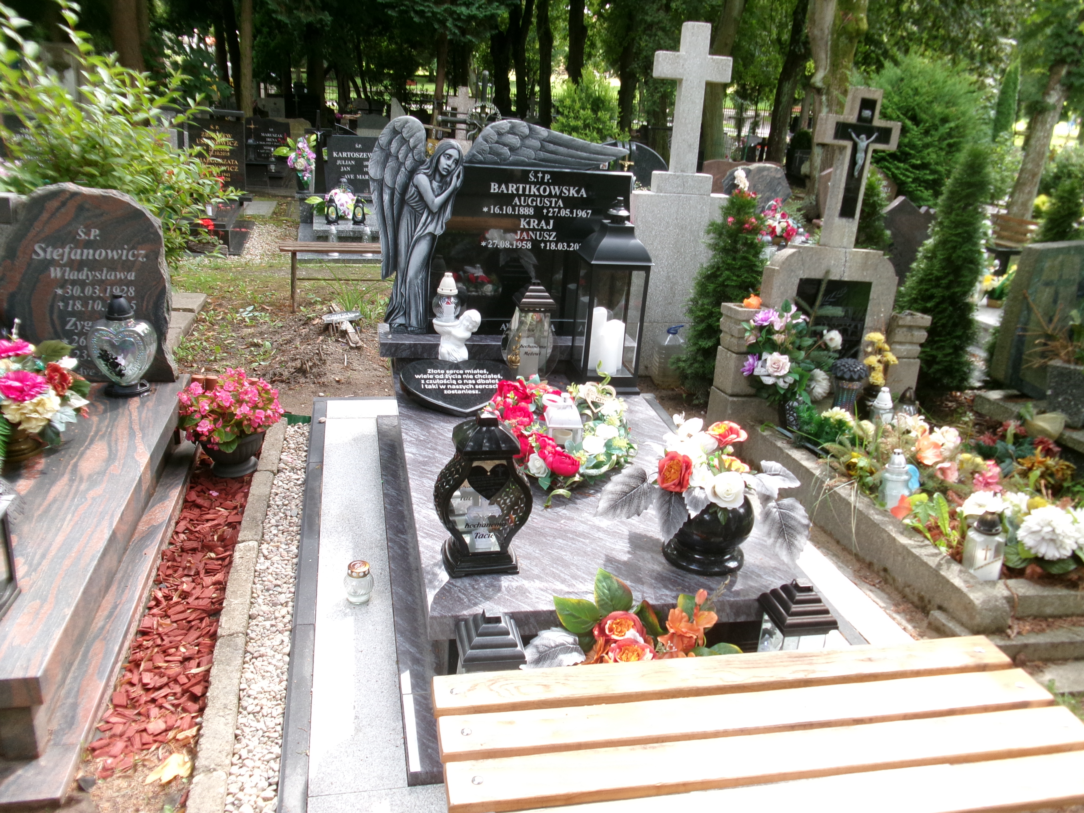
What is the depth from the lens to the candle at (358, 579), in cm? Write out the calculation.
Edge pixels: (358, 560), (358, 603)
Actual size across the view ≈ 11.9 cm
Size in the image = 603 - 560 = 43 px
Focal length ≈ 880 px
Depth = focal length × actual size / size in the image = 880 × 11.9 / 43 = 243.5 cm
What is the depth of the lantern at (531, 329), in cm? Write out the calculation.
Edge pixels: (538, 282), (513, 375)
Actual size across the view ≈ 36.2 cm
Size in the image = √((538 - 513)² + (375 - 282)²) = 96 px
Depth = focal length × actual size / size in the image = 880 × 36.2 / 96 = 331.8 cm
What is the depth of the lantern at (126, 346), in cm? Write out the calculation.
Edge pixels: (119, 294), (119, 397)
Actual size across the view ≈ 34.9 cm
Size in the image = 397 - 294 = 103 px
Depth = focal length × actual size / size in the image = 880 × 34.9 / 103 = 298.2 cm
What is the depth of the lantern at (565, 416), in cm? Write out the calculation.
Edge pixels: (562, 392), (562, 445)
Actual size across the view ≈ 16.7 cm
Size in the image = 445 - 392 = 53 px
Depth = focal length × actual size / size in the image = 880 × 16.7 / 53 = 277.3 cm
